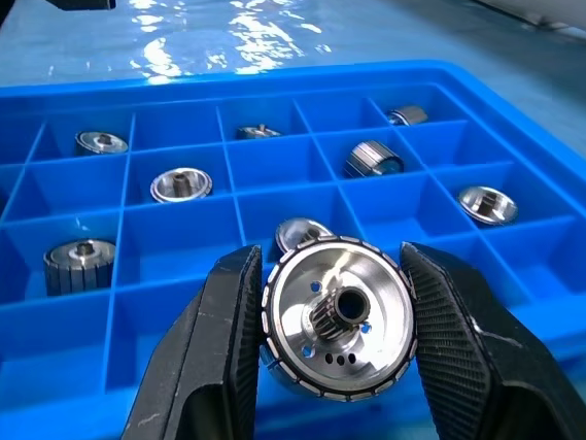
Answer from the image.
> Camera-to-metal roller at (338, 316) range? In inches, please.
The metal roller at (338, 316) appears at a camera distance of 3.0 inches.
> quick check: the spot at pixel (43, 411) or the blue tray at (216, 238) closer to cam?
When the spot at pixel (43, 411) and the blue tray at (216, 238) are compared by distance to the camera, the closer is the spot at pixel (43, 411).
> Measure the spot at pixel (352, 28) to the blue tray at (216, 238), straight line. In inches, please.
The segment joining the spot at pixel (352, 28) and the blue tray at (216, 238) has a length of 16.8 inches.
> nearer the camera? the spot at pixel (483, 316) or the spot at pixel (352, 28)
The spot at pixel (483, 316) and the spot at pixel (352, 28) differ in depth, and the closer of them is the spot at pixel (483, 316).
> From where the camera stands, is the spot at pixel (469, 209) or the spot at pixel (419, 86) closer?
For the spot at pixel (469, 209) versus the spot at pixel (419, 86), closer to the camera is the spot at pixel (469, 209).
